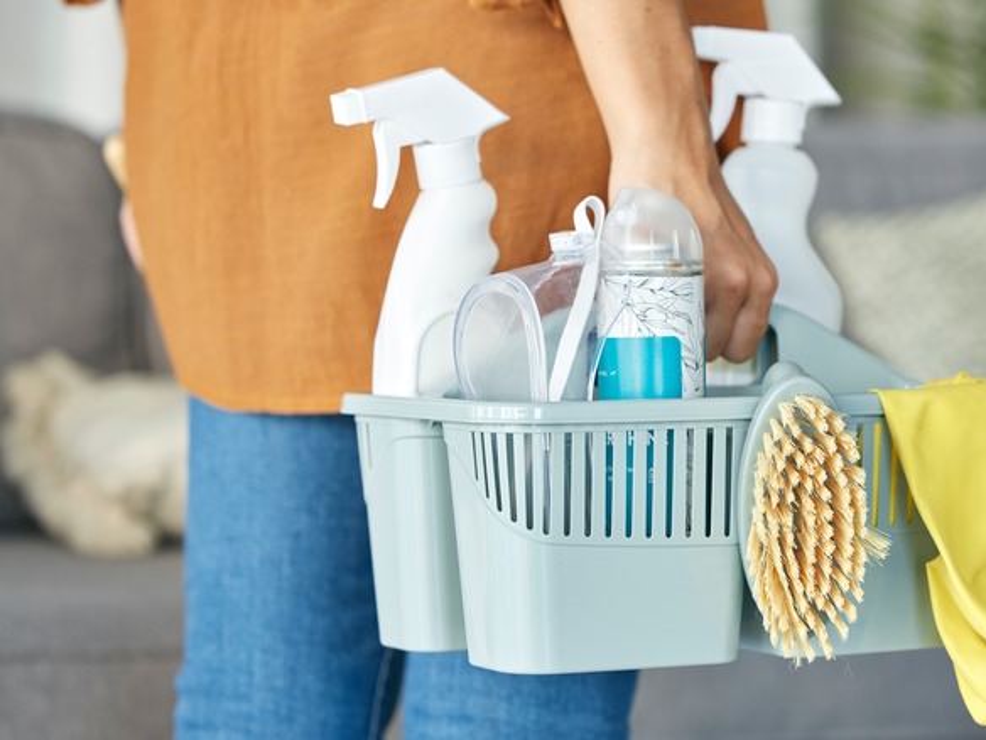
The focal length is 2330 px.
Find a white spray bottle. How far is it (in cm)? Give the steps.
Position in the image: (431, 222)
Edge pixels: (424, 394), (427, 70)
Size in the image = √((427 - 424)² + (394 - 70)²) = 324 px
Real size ≈ 17.5 cm
Depth = focal length · real size / size in the image = 2330 · 17.5 / 324 = 125.8 cm
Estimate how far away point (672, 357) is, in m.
1.214
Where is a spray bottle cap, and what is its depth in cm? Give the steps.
Position in the image: (421, 127)
Edge pixels: (331, 107), (478, 139)
Size in the image = √((478 - 331)² + (139 - 107)²) = 150 px
Real size ≈ 8.0 cm
Depth = focal length · real size / size in the image = 2330 · 8.0 / 150 = 124.3 cm
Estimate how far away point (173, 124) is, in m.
1.374
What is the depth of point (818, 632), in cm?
119.1
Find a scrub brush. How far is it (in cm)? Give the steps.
Position in the image: (807, 522)
Edge pixels: (797, 370), (811, 658)
Size in the image = √((811 - 797)² + (658 - 370)²) = 288 px
Real size ≈ 14.6 cm
Depth = focal length · real size / size in the image = 2330 · 14.6 / 288 = 118.1 cm
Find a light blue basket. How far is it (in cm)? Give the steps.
Position in the image: (606, 526)
Edge pixels: (373, 531), (905, 511)
Size in the image = √((905 - 373)² + (531 - 511)²) = 532 px
Real size ≈ 27.6 cm
Depth = focal length · real size / size in the image = 2330 · 27.6 / 532 = 120.9 cm
